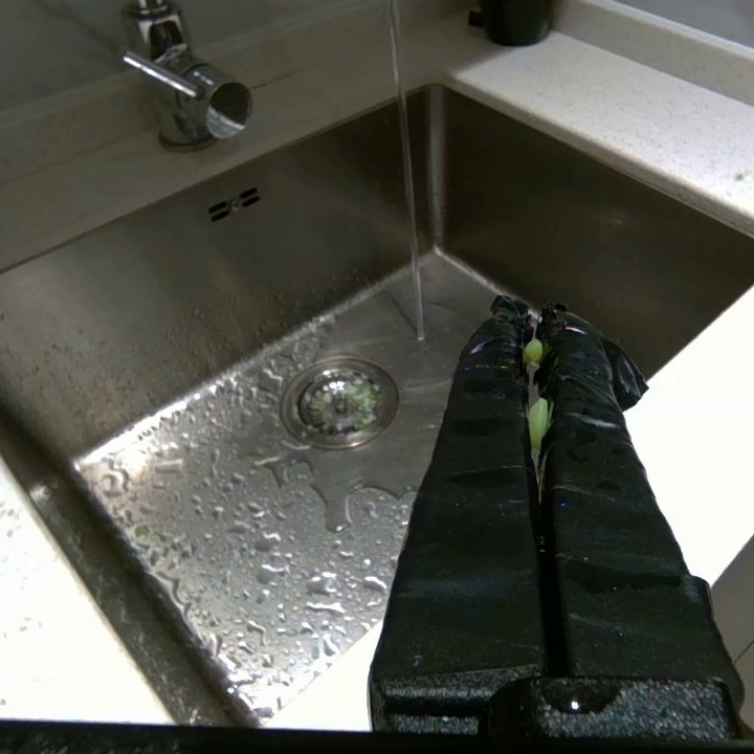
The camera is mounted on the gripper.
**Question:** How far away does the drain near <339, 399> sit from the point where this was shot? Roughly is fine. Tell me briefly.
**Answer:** Approximately 696 mm.

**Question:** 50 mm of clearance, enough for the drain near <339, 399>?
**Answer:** no

